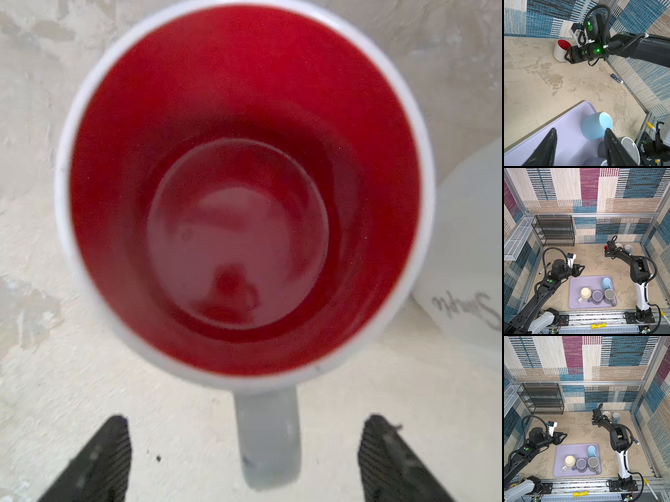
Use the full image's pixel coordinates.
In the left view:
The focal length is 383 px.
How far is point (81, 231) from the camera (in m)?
0.08
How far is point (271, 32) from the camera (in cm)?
9.8
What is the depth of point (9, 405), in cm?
14.8
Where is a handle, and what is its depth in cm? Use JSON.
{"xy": [267, 443], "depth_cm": 8.9}
